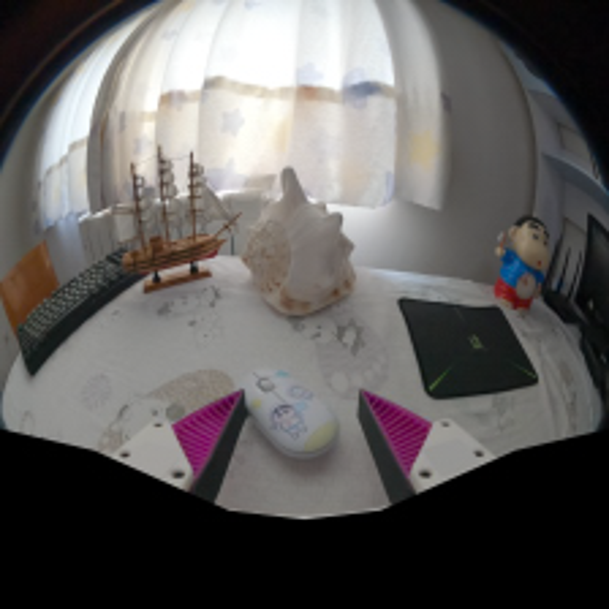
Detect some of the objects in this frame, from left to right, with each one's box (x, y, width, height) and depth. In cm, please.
1. wooden model ship: [111, 147, 128, 144], 34.4 cm
2. white computer mouse: [242, 370, 95, 89], 18.5 cm
3. large white seashell: [242, 169, 114, 146], 30.9 cm
4. black mouse pad: [397, 299, 141, 101], 27.9 cm

